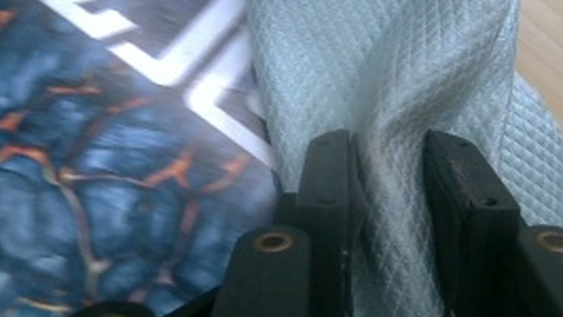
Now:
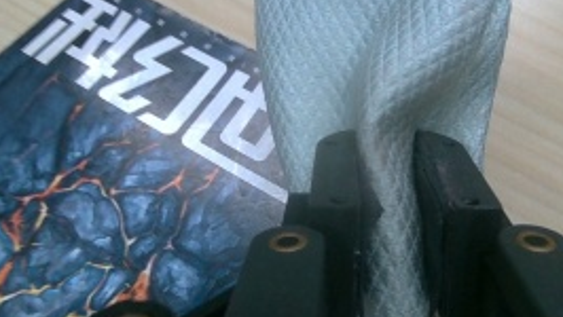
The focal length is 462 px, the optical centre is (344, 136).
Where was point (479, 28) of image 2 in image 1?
moved
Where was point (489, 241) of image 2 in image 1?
on the gripper
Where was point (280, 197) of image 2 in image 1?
hidden
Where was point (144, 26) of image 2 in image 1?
out of view
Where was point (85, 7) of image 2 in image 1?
out of view
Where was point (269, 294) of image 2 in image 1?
on the gripper
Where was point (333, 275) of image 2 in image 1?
on the gripper
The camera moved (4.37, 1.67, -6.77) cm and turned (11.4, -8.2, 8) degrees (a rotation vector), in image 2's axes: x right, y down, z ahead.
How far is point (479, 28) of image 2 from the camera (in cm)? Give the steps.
Match in image 1: it moved, so can't triangulate
Estimated depth ≈ 9.9 cm
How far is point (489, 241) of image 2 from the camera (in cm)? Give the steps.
Match in image 1: it moves with the camera, so can't triangulate
Estimated depth ≈ 7.5 cm
